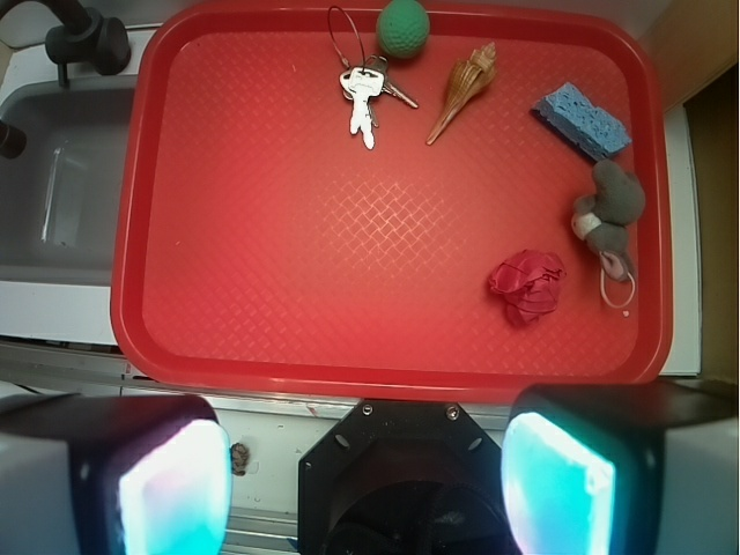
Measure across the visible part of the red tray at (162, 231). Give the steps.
Actual span: about 40.6 cm
Edges: (123, 189), (667, 212)
Span in pixels = sqrt((667 - 123)^2 + (212 - 189)^2) = 544 px
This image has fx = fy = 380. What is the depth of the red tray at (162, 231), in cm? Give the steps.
Depth = focal length * actual span / span in pixels = 380 * 40.6 / 544 = 28.4 cm
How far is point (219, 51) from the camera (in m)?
0.30
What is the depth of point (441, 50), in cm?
29.5
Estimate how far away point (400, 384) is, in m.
0.26
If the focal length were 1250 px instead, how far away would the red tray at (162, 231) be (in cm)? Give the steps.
Depth = focal length * actual span / span in pixels = 1250 * 40.6 / 544 = 93.3 cm
